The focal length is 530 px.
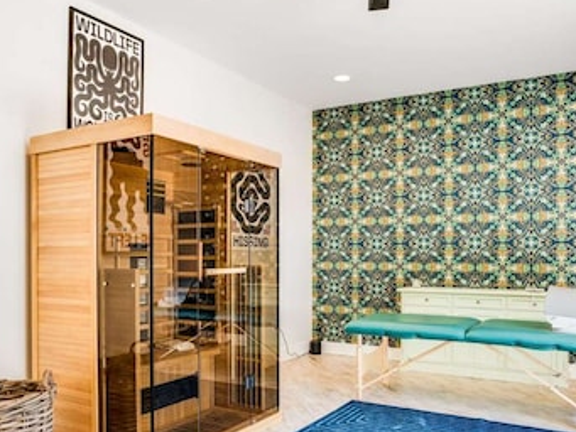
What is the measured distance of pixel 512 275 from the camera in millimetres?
4885

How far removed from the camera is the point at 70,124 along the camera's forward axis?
3318mm

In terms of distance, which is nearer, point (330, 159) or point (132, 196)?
point (132, 196)

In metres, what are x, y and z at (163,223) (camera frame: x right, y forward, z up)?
(-0.63, 2.71, -0.04)

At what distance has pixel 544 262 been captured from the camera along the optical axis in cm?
478

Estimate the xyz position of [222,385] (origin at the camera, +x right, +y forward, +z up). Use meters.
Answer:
(-0.39, 3.12, -1.02)

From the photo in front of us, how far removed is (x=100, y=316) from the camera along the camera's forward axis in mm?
2717

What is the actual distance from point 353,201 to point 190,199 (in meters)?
3.12

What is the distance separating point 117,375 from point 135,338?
233mm

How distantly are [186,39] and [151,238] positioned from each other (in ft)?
6.90

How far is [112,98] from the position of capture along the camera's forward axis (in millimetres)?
3644

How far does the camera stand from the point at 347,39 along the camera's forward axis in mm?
4123

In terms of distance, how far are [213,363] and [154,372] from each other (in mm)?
529

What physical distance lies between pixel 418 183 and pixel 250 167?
2.53 metres

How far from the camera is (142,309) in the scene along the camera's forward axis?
105 inches

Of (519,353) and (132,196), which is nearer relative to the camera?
(132,196)

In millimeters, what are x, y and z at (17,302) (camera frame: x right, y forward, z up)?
(-1508, 2967, -490)

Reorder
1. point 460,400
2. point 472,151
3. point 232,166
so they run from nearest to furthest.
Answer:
point 232,166
point 460,400
point 472,151

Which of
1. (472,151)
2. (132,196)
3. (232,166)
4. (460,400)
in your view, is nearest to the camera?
(132,196)

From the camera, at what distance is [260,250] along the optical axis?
11.3 feet

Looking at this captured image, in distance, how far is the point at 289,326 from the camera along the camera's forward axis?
18.0ft

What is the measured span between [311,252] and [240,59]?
2.29 meters
